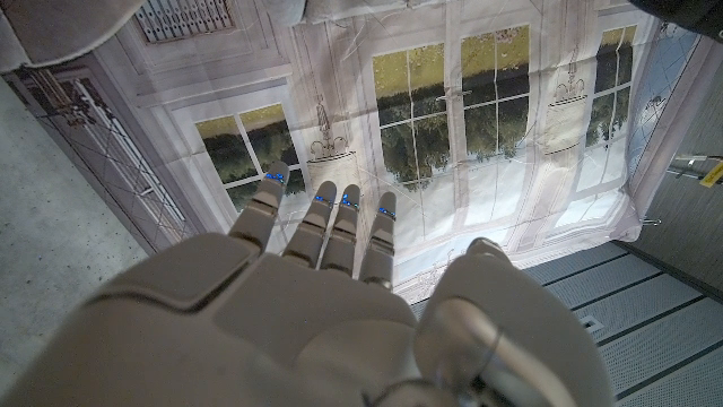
Q1. Compute the depth of the surface at (166, 74) in camera coordinates. Tell me briefly.
A1. About 42.6 centimeters.

Q2. which is nearer, the surface at (372, 22) or the surface at (233, 179)
Answer in a sentence.
A2. The surface at (372, 22) sits closer.

Q3. Is the surface at (225, 169) more remote from the camera than the surface at (144, 19)?
A3. Yep

Q4. I need the actual distance from the surface at (612, 325) to the surface at (191, 41), not the on-screen one. Tell me briefly.
A4. Around 220.1 centimeters, point to point.

Q5. What is the depth value of the surface at (612, 325)? Tell me briefly.
A5. Estimated at 146.5 centimeters.

Q6. In this photo, does the surface at (191, 41) lie less than 30 centimeters from the point the shot was taken from?
A6. Nope

